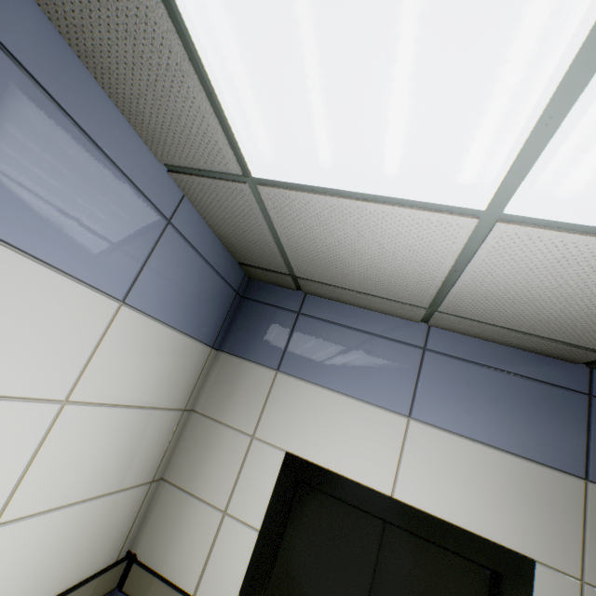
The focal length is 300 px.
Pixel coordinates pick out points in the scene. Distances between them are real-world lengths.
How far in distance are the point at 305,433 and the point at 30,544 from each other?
58.9 inches

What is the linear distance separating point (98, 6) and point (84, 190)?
599 mm

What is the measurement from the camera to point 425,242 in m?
1.35

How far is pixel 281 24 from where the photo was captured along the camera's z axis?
2.45 ft

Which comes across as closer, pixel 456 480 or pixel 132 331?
pixel 132 331

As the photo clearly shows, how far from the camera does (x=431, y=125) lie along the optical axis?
850mm

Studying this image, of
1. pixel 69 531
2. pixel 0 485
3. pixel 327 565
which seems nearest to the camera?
pixel 0 485

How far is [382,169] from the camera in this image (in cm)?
105

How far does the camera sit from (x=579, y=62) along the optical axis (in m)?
0.63

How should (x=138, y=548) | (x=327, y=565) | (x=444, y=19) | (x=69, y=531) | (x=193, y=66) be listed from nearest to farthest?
(x=444, y=19)
(x=193, y=66)
(x=69, y=531)
(x=327, y=565)
(x=138, y=548)

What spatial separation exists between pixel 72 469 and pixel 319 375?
5.00 ft

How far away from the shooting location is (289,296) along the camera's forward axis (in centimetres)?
256

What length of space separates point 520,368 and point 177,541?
8.54ft

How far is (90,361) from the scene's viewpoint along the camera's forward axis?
1.41 meters

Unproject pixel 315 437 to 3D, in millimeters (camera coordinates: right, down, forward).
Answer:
(121, 982, 2102)

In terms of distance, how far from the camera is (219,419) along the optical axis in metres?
2.28

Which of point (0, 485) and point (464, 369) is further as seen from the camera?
point (464, 369)

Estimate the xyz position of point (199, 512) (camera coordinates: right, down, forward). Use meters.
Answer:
(-0.68, 1.48, 2.06)

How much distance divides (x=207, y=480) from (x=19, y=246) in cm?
187

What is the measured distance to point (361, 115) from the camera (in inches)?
35.3

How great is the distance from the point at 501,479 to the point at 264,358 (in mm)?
1724

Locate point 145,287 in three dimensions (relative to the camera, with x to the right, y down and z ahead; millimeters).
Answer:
(-823, -58, 1611)

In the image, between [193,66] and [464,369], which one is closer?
[193,66]
